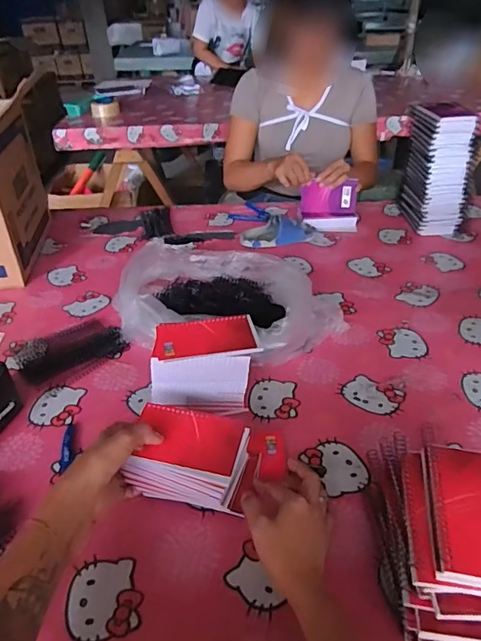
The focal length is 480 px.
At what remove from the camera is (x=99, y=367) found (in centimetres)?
78.2

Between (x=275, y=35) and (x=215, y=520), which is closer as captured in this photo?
(x=215, y=520)

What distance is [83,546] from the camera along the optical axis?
0.53 m

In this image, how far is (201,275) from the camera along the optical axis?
91.8 centimetres

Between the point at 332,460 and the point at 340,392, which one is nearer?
the point at 332,460

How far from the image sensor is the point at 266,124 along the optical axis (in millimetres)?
1384

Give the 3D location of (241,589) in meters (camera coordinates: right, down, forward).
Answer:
(0.001, 0.277, 0.491)

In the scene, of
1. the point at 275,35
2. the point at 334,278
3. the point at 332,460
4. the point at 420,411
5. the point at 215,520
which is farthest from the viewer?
the point at 275,35

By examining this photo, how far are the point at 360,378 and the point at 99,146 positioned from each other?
1.90m

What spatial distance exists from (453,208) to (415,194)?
93 millimetres

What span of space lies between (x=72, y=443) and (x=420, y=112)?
0.98 m

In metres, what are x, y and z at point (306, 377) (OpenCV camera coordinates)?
(0.102, 0.089, 0.745)

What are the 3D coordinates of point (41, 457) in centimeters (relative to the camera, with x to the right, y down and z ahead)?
(-26.5, 18.3, 63.8)

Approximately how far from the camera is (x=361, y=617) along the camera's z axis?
473mm

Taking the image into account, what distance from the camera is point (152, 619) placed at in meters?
0.47

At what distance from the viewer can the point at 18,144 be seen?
103.7 cm

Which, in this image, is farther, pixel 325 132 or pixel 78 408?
pixel 325 132

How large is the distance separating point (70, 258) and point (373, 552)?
34.66 inches

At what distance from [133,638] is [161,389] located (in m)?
0.29

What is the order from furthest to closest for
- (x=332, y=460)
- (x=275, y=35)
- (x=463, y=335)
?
1. (x=275, y=35)
2. (x=463, y=335)
3. (x=332, y=460)

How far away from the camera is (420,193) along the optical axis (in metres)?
1.11

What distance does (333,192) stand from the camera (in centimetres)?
117.9

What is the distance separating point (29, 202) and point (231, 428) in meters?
0.79
